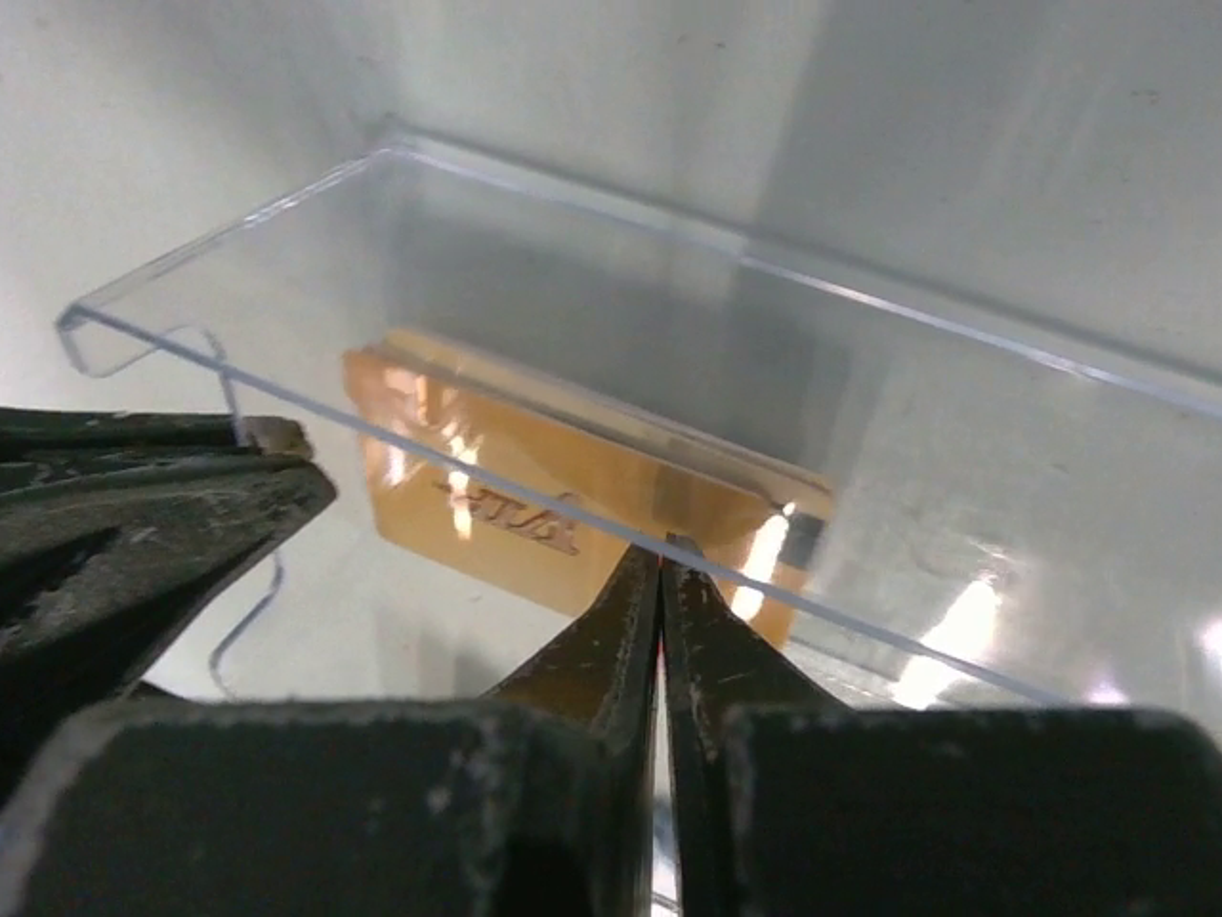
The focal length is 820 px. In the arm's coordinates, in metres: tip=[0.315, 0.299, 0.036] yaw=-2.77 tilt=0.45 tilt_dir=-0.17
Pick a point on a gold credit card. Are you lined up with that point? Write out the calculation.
Gold credit card: pixel (653, 476)
Going straight down, the gripper lands at: (702, 487)
Gap right in the image ≈ -0.001 m
Gap up in the image ≈ 0.017 m
Image right, in the arm's axes = (cos(yaw), sin(yaw)) = (cos(-2.77), sin(-2.77)) = (-0.932, -0.363)
Image up, in the arm's axes = (-sin(yaw), cos(yaw)) = (0.363, -0.932)
Move = gap right × image right + gap up × image up = -0.001 × (-0.932, -0.363) + 0.017 × (0.363, -0.932) = (0.007, -0.015) m
New position = tip + move = (0.315, 0.299) + (0.007, -0.015) = (0.322, 0.284) m
Length of the move = √(0.007² + (-0.015)²) = 0.017 m
Lined up (within 0.02 m)? 0.017 < 0.02, so yes
